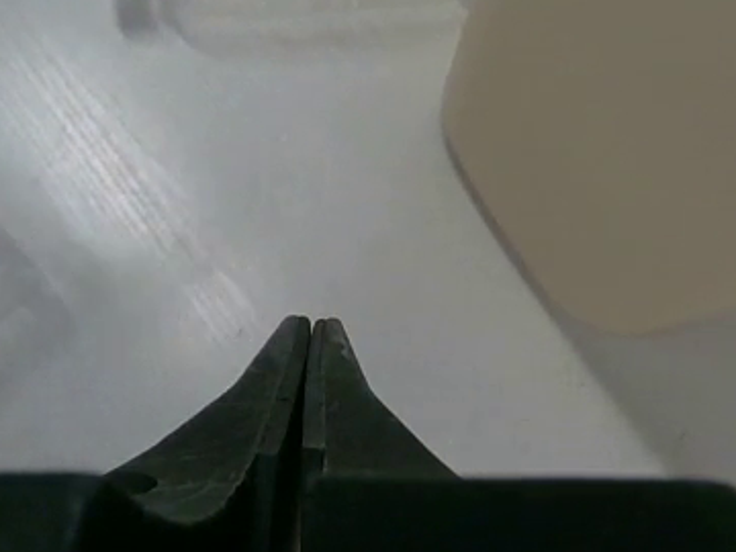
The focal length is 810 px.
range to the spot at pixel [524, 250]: 42.0 centimeters
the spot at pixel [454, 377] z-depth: 41.9 centimeters
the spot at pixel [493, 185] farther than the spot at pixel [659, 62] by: 16.9 centimeters
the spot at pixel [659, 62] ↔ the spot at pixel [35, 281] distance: 31.0 centimeters
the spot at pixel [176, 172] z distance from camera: 42.5 centimeters
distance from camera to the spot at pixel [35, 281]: 40.2 centimeters
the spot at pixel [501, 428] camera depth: 41.6 centimeters
